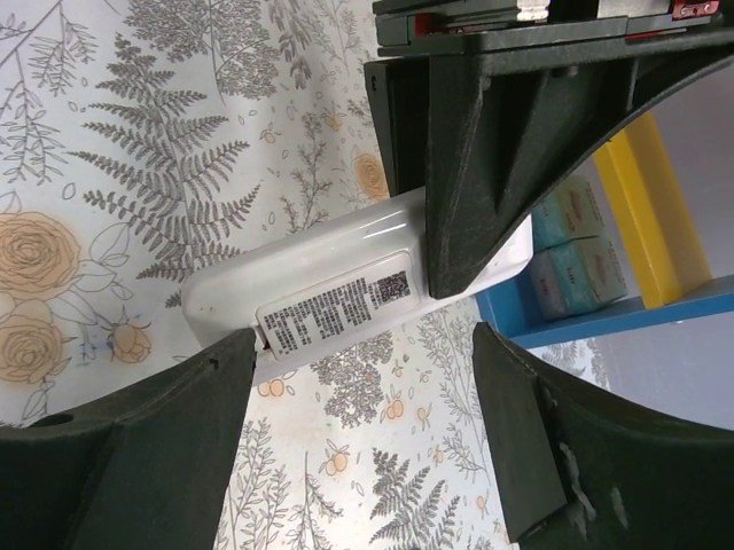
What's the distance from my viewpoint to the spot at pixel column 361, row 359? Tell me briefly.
Looks like 300 mm.
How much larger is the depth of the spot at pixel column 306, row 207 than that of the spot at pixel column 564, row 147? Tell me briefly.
It's 159 mm farther away.
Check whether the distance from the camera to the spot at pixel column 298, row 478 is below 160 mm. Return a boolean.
false
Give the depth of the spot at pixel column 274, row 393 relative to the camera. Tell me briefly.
Approximately 251 mm.
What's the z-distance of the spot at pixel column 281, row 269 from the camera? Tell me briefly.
Roughly 142 mm.
